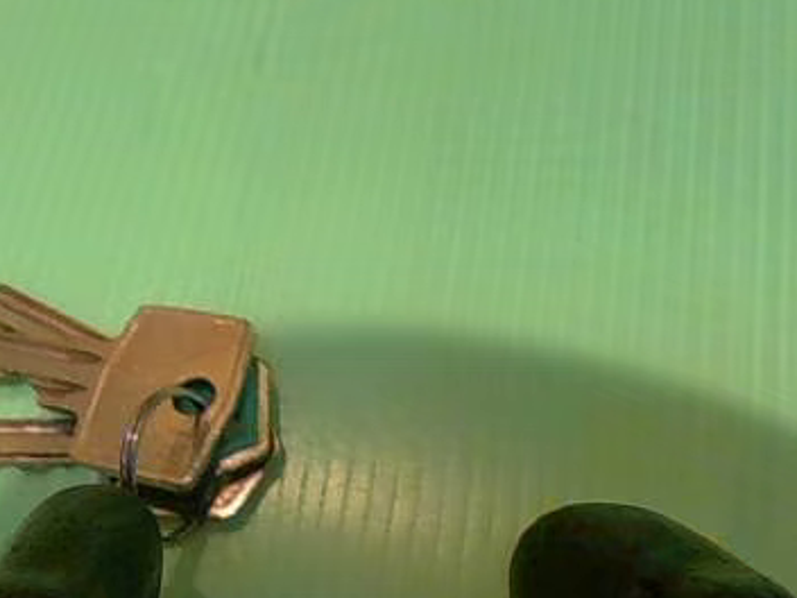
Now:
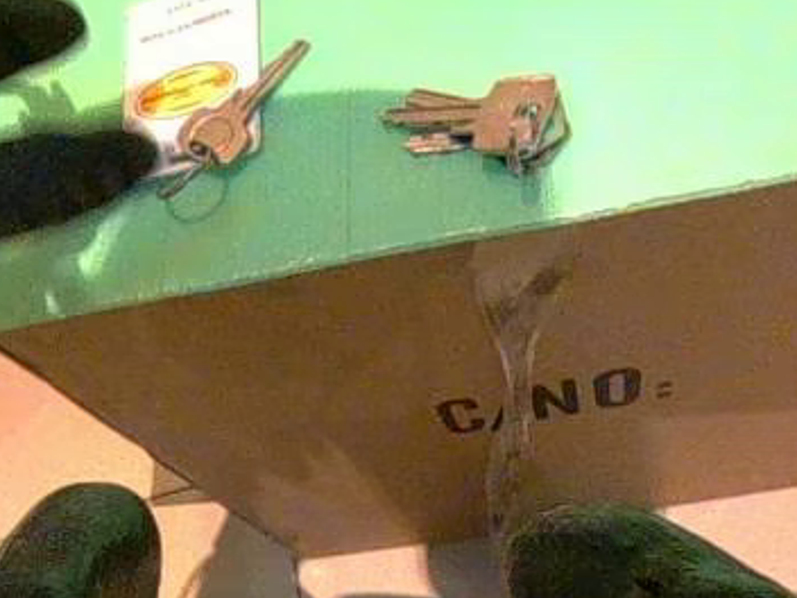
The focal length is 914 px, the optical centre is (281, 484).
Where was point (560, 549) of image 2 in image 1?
on the gripper
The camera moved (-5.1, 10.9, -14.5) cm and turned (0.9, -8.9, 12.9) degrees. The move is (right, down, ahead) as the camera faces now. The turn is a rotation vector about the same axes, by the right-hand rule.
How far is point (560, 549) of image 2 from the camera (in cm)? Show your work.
In image 1: it moves with the camera, so can't triangulate
Depth by eye ≈ 9.3 cm
